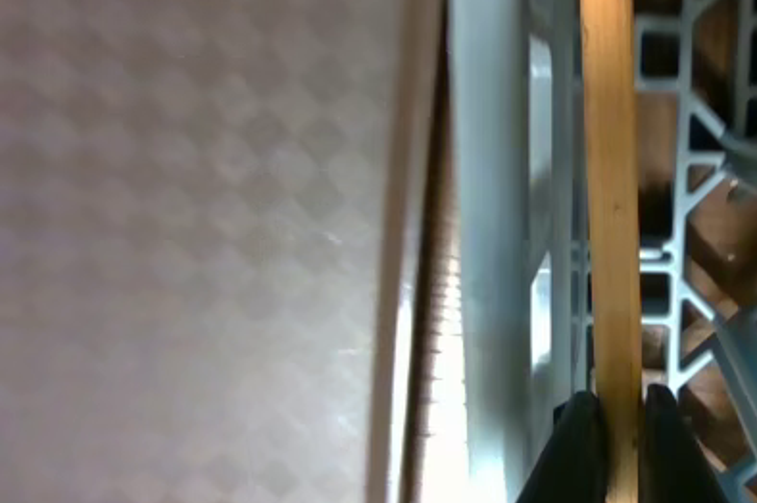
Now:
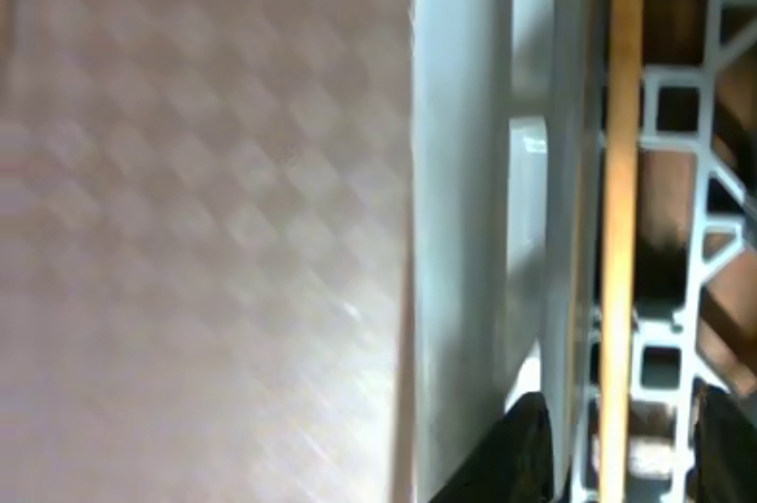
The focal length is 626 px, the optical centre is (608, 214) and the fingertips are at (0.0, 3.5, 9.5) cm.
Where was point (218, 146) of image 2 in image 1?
[199, 82]
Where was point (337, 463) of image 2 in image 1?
[319, 389]
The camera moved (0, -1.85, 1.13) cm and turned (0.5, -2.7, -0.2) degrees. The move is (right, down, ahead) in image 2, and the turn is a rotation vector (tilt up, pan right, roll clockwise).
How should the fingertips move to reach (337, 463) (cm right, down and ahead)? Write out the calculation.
Match in image 1: (319, 389)
Lens distortion: small
With the camera's turn undone = (319, 389) rotated by (-0.5, 2.7, 0.2) degrees = (353, 390)
Shift in y = 390 - 463 = -73 px
Pixels from centre = 390 - 214 = 176 px
Depth = (focal length * move down - pixels from centre * move ahead) / shift = (626 * (-1.85) - 176 * 1.13) / (-73) = (-1158.1 - 198.88) / (-73) = -1356.98 / (-73) = 18.6 cm
Right of the camera ≈ -8.2 cm
Down from the camera ≈ 7.5 cm
Offset = (right, down, depth) - fingertips = (-8.2, 7.5, 18.6) - (0.0, 3.5, 9.5) = (-8.2, 4.0, 9.1) cm
Would the fingertips close on that exact spot? no
